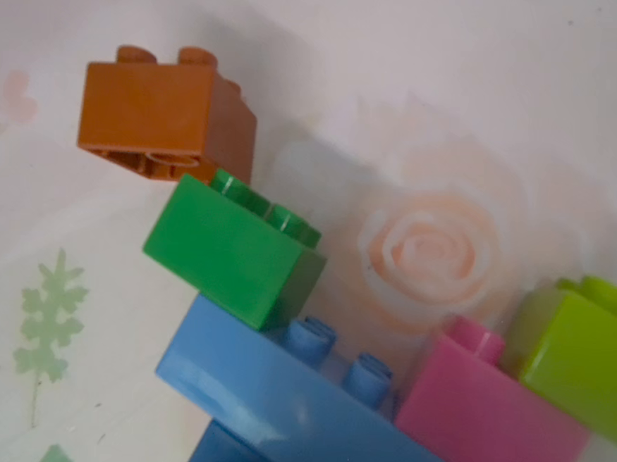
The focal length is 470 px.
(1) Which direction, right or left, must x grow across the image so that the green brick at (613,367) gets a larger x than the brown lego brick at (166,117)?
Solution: Right
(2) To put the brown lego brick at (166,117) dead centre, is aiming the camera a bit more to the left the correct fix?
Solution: Yes
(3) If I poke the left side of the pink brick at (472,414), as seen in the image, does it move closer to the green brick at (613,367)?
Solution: Yes
